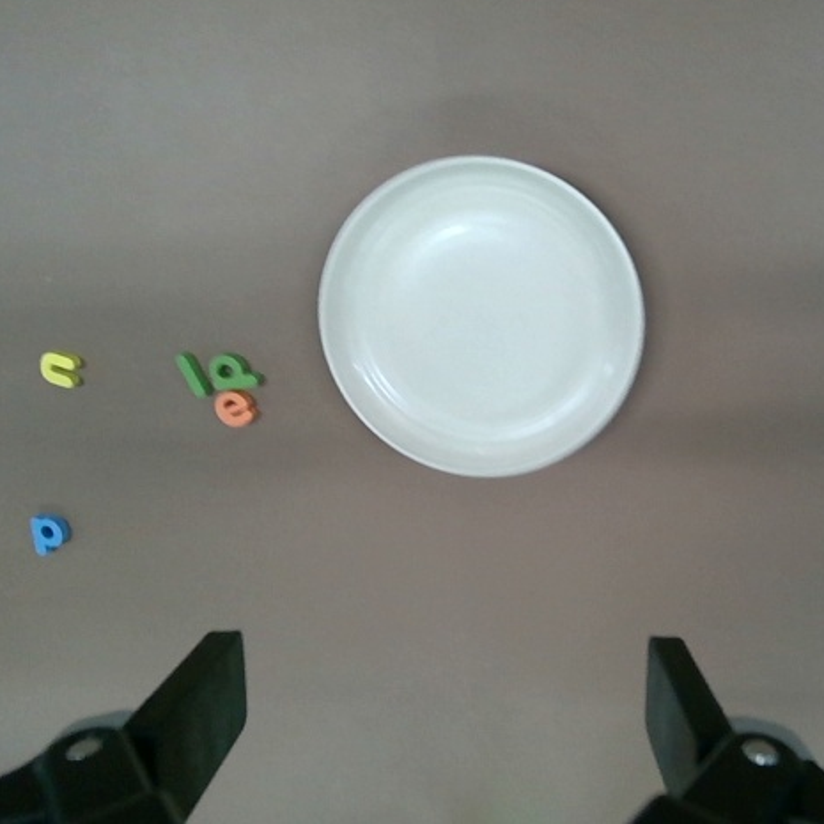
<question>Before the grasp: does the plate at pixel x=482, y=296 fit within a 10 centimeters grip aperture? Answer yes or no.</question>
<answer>No.</answer>
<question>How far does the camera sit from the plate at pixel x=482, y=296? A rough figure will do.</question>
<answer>17 inches.</answer>
